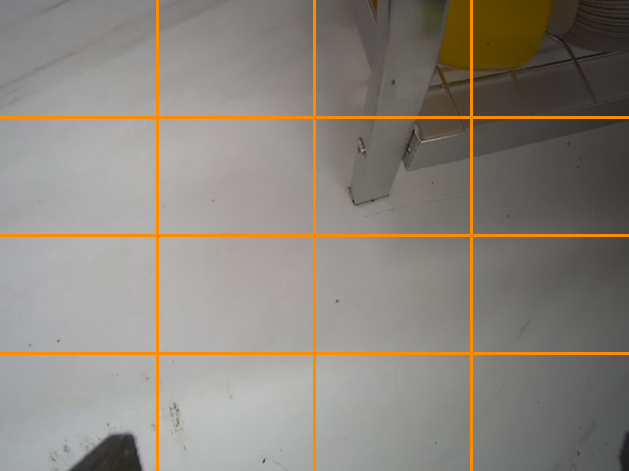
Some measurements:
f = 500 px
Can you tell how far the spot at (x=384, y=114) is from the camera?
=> 18.0 cm
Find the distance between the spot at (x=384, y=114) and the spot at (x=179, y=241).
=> 13.0 cm
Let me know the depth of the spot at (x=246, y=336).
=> 25.0 cm
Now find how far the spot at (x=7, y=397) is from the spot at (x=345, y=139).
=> 19.0 cm
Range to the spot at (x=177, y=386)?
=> 24.5 cm
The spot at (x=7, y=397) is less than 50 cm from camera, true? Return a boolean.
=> True
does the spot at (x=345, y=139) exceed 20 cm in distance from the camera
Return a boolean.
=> True
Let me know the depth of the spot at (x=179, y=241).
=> 26.2 cm
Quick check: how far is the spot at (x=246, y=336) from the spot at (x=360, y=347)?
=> 5.4 cm
